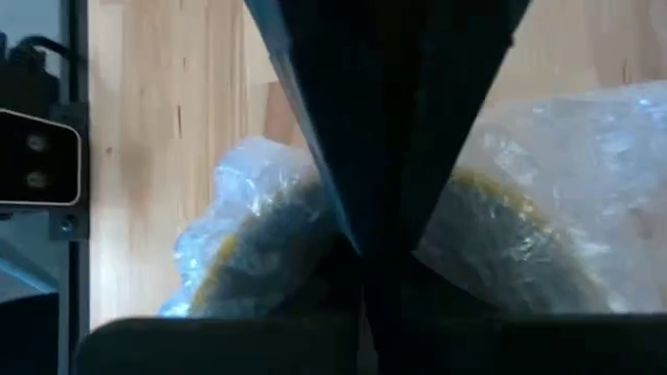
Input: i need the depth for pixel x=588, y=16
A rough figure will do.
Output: 6in
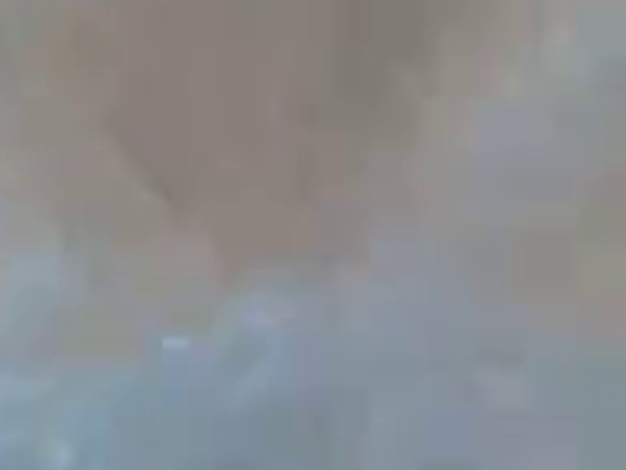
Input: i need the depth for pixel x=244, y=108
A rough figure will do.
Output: 7in
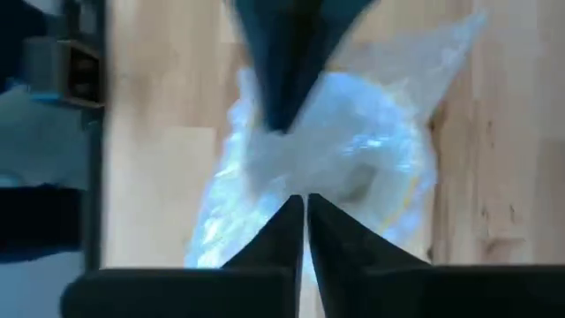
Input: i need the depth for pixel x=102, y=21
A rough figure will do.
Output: 10in
